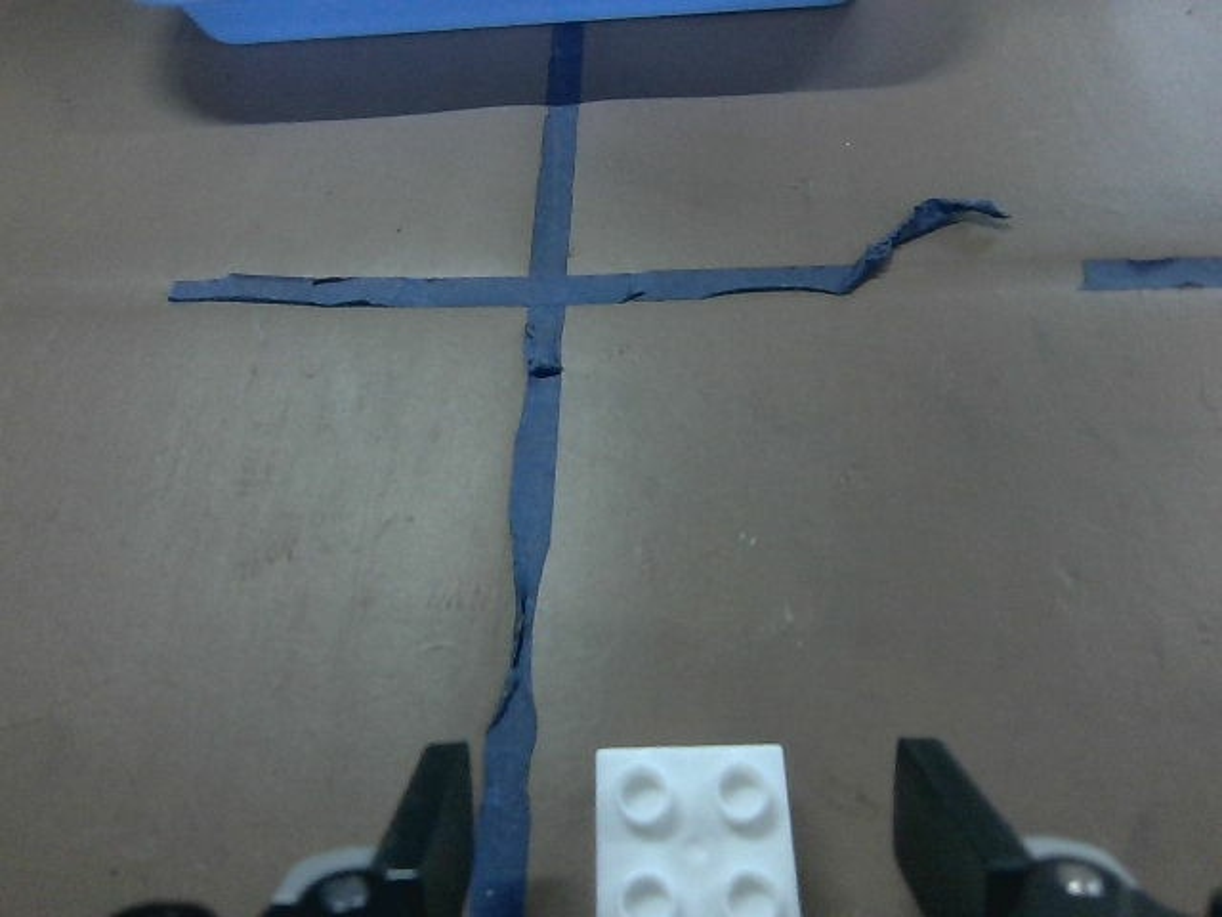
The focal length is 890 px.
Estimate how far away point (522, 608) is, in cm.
18.7
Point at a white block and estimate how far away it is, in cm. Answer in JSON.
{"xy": [694, 820], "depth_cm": 14.4}
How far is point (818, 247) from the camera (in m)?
0.233
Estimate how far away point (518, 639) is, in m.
0.183
